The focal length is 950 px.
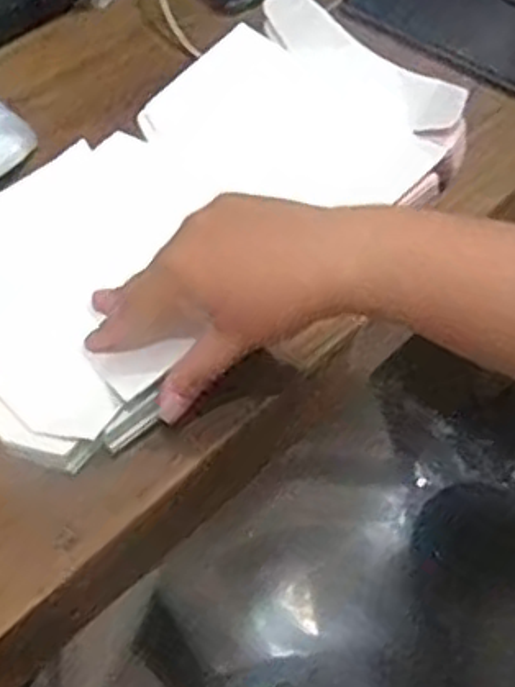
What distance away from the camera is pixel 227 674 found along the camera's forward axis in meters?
0.94

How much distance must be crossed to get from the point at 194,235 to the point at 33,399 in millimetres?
122

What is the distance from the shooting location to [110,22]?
67.4 centimetres

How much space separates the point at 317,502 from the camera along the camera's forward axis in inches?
36.68

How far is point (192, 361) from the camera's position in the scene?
0.47 metres

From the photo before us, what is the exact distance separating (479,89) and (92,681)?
63.1cm

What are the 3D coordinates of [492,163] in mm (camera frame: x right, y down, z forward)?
(155, -119, 619)

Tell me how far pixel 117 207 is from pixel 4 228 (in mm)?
68

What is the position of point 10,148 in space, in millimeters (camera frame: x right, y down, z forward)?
(-155, -123, 589)

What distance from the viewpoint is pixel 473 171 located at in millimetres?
623

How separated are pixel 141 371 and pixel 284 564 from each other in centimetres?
47.1

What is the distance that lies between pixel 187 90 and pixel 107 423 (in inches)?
9.82

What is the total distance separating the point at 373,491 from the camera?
93.1cm

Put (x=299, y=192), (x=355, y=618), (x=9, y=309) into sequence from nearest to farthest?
(x=9, y=309) < (x=299, y=192) < (x=355, y=618)

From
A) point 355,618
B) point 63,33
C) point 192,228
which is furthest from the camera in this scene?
point 355,618

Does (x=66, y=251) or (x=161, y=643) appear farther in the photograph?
(x=161, y=643)

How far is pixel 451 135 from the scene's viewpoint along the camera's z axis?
55.7 centimetres

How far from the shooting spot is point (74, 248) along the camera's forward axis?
54.9 centimetres

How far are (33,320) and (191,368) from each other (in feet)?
0.35

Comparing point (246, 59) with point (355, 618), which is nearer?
point (246, 59)

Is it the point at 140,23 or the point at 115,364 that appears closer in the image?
the point at 115,364

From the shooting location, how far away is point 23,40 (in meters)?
0.67

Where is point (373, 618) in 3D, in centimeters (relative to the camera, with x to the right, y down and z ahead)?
(11.0, 26.1, 90.7)
